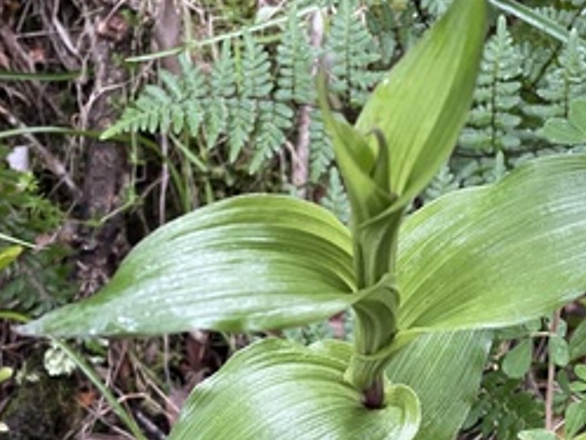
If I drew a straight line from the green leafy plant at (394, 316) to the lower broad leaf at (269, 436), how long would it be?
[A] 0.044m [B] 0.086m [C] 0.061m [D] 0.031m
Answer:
[C] 0.061m
